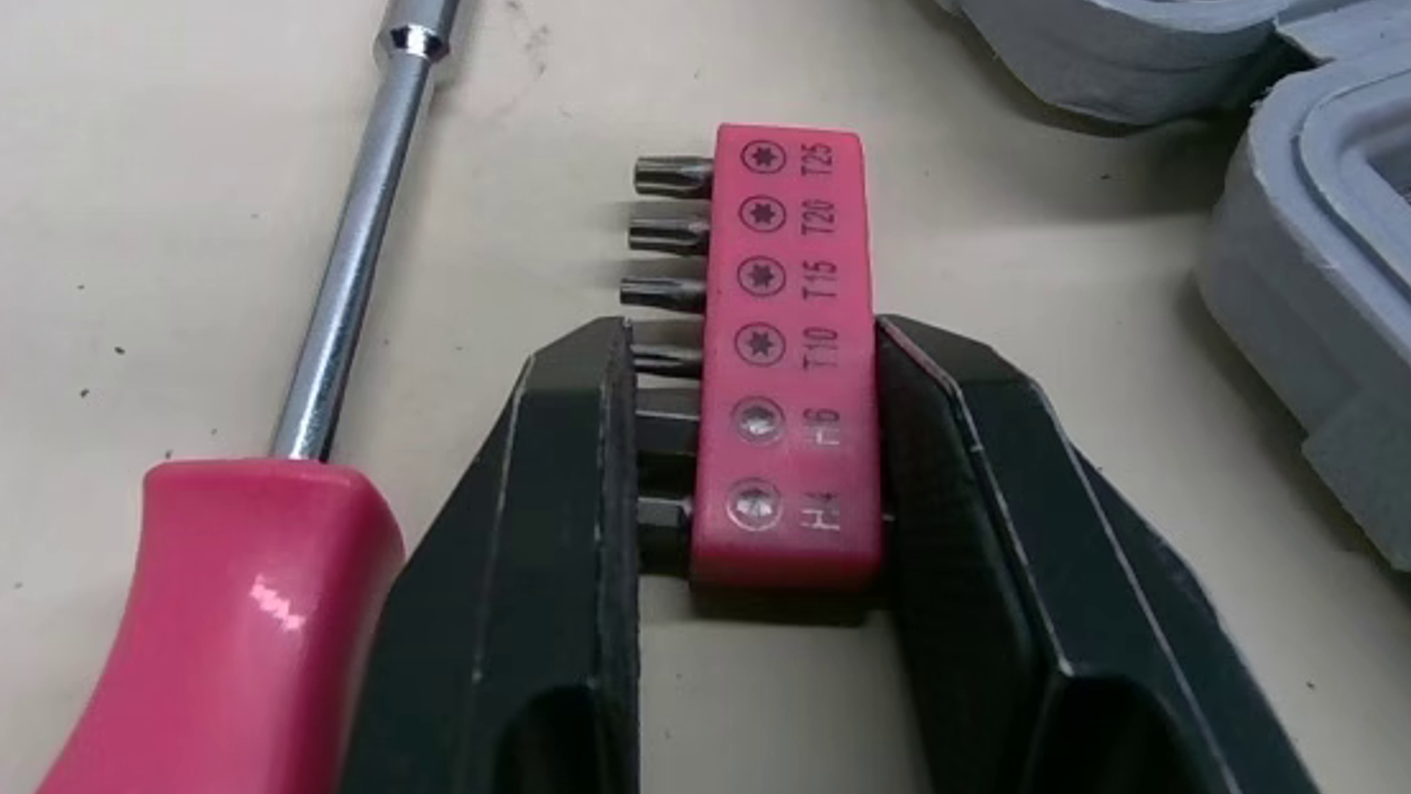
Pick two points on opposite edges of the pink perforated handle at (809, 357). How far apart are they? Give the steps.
Actual span ≈ 1.5 cm
Edge pixels: (705, 357), (871, 357)
Apparent span = 871 - 705 = 166 px
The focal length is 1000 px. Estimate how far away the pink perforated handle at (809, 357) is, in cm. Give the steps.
Distance = focal length × actual span / apparent span = 1000 × 1.5 / 166 = 9.0 cm
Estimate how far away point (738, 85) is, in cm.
12.3
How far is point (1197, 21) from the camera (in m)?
0.100
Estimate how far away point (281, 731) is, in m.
0.069
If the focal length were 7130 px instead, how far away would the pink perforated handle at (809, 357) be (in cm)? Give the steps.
Distance = focal length × actual span / apparent span = 7130 × 1.5 / 166 = 64.4 cm
